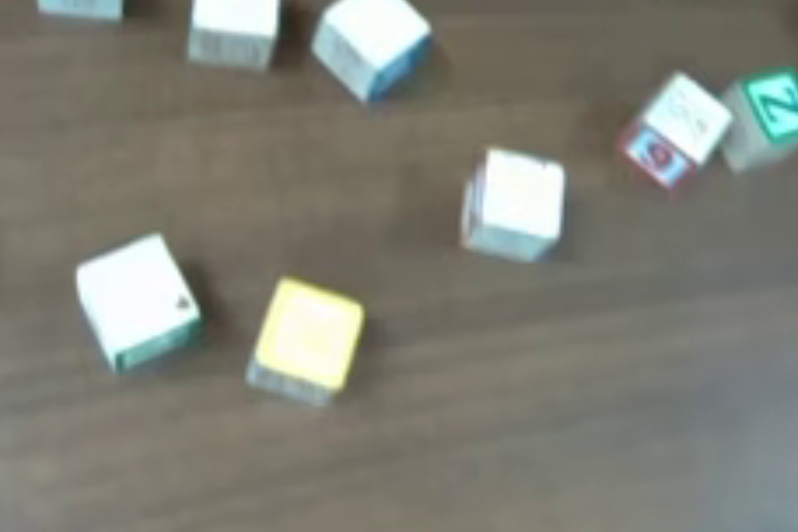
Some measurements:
Ignore everything else; how wide is the pale cube at (376,36)?
Options: 0.058 metres | 0.085 metres | 0.123 metres | 0.040 metres
Answer: 0.040 metres
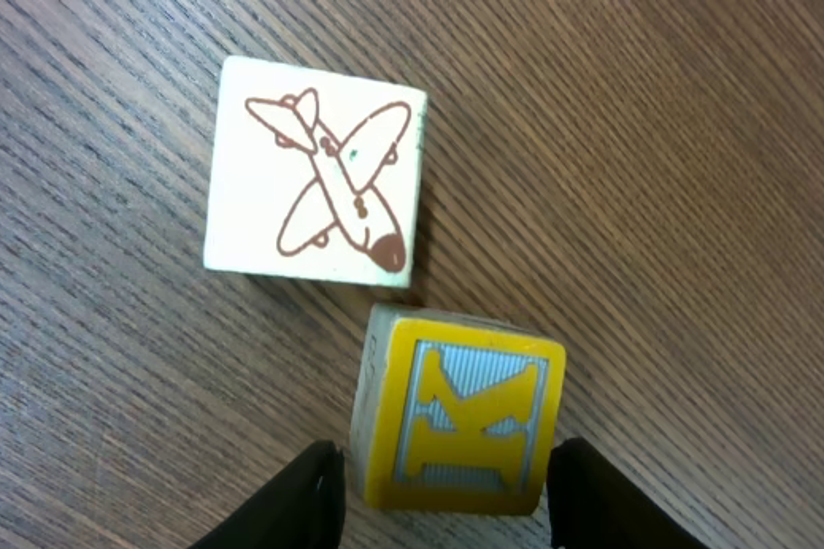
Ignore everything else; how wide is the cream airplane cube at (319,129)?
Options: 0.006 metres | 0.010 metres | 0.029 metres | 0.017 metres
Answer: 0.029 metres
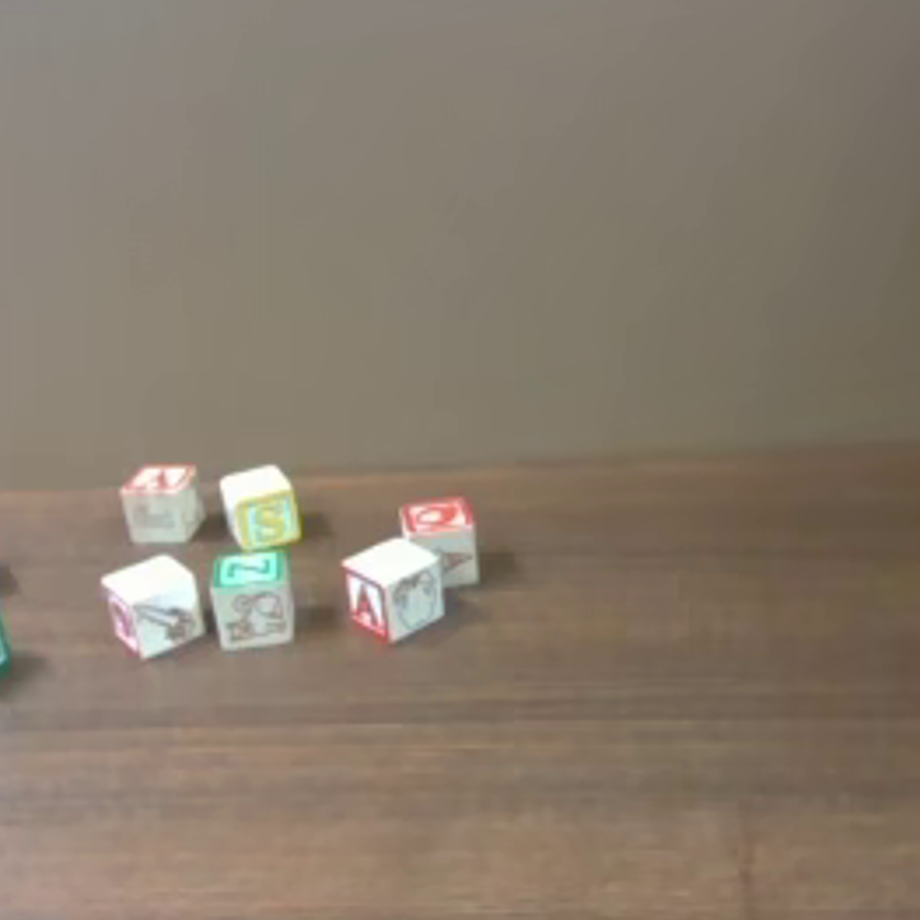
Ignore everything else; how wide is the cream cube at (152,592)?
Options: 0.082 metres | 0.037 metres
Answer: 0.037 metres
